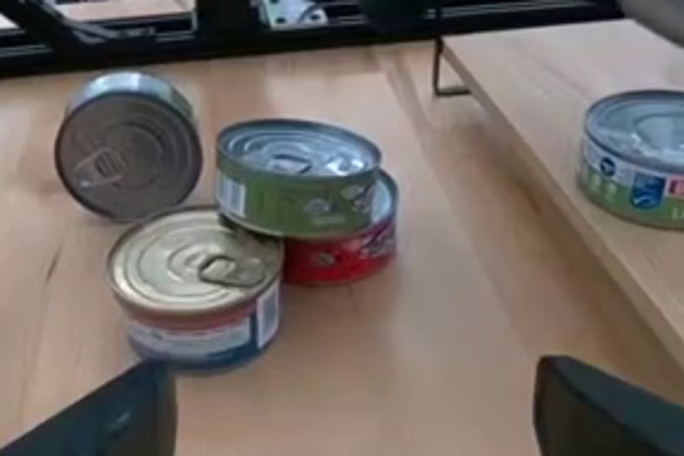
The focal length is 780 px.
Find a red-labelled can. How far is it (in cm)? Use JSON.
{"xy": [333, 260], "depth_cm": 40.5}
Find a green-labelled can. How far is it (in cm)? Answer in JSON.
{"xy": [295, 165], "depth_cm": 37.6}
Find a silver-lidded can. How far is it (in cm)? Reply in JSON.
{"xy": [127, 138], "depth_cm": 45.0}
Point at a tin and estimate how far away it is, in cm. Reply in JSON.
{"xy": [675, 153], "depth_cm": 35.6}
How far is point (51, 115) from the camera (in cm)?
61.8
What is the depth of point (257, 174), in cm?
36.6
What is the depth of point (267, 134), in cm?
41.0
